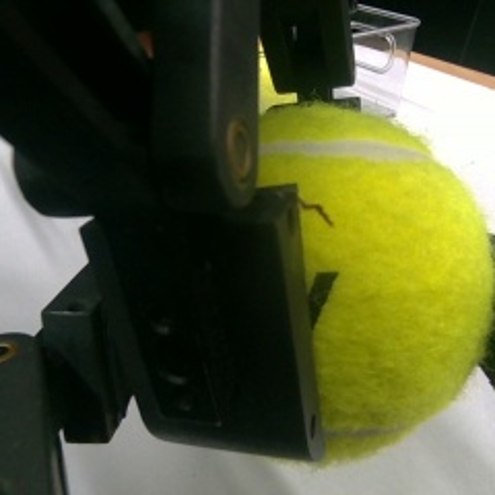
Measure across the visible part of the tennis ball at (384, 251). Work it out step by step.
Actual size ≈ 4.7 cm
Endpoints: (352, 110), (423, 420)
Apparent size = sqrt((423 - 352)^2 + (420 - 110)^2) = 318 px
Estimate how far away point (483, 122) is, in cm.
36.5
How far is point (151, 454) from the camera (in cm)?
14.6
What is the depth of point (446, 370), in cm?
6.1
